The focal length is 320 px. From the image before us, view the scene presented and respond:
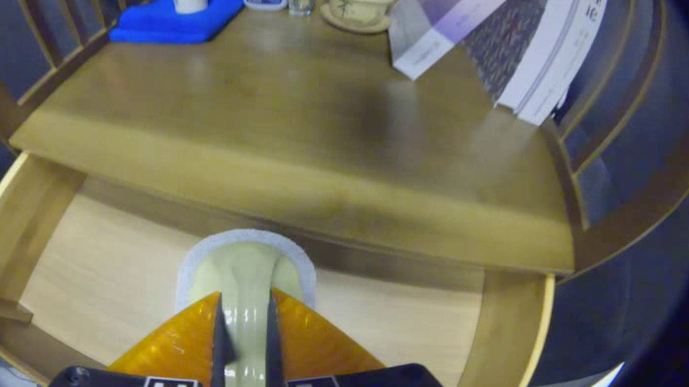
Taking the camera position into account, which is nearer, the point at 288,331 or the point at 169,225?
the point at 288,331

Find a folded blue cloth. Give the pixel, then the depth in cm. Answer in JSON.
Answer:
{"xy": [177, 21], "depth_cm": 26.8}

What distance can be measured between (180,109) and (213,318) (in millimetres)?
202

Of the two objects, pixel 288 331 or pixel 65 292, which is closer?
pixel 288 331

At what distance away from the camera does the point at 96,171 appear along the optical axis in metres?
0.181

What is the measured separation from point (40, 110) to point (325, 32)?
1.114 feet

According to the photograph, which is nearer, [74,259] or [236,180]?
[236,180]

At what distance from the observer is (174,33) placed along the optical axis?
0.272 m

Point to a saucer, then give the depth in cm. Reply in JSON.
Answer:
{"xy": [370, 29], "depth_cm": 33.0}

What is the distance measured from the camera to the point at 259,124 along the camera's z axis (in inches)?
9.13

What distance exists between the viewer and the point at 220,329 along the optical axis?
10.5 cm

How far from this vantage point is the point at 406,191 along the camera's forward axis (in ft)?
0.726

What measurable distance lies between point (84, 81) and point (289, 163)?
0.250m

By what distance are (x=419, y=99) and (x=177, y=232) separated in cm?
27.6

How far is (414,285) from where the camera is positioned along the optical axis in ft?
0.963

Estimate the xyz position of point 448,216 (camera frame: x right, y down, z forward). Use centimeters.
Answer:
(7.5, 1.9, 21.6)

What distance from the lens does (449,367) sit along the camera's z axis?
9.99 inches

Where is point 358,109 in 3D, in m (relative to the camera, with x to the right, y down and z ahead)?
(0.015, -0.080, 0.259)

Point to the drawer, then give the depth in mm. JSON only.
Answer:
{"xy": [83, 272], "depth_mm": 224}

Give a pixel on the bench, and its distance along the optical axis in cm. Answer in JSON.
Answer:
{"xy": [298, 134], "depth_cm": 23.2}

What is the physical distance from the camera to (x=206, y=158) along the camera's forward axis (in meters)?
0.206
